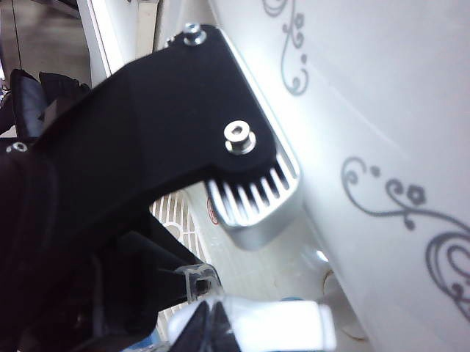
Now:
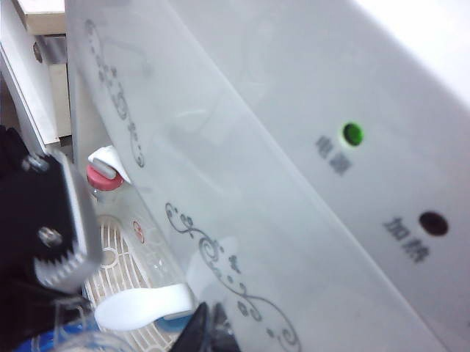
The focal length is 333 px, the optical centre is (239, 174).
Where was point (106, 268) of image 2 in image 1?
hidden
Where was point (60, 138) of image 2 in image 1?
hidden
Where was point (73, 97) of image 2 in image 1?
[176, 12]
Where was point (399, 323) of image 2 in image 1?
out of view
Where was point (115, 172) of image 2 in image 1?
hidden
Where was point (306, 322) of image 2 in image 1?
out of view
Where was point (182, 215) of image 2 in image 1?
[393, 182]
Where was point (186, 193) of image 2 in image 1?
[435, 136]
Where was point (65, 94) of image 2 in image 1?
[150, 33]
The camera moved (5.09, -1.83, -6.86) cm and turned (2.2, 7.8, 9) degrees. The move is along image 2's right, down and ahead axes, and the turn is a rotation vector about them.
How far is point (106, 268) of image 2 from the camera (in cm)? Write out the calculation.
Same point in image 1: hidden, so can't triangulate
Estimated depth ≈ 38.6 cm
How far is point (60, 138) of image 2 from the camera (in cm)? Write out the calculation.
Same point in image 1: hidden, so can't triangulate
Estimated depth ≈ 48.6 cm
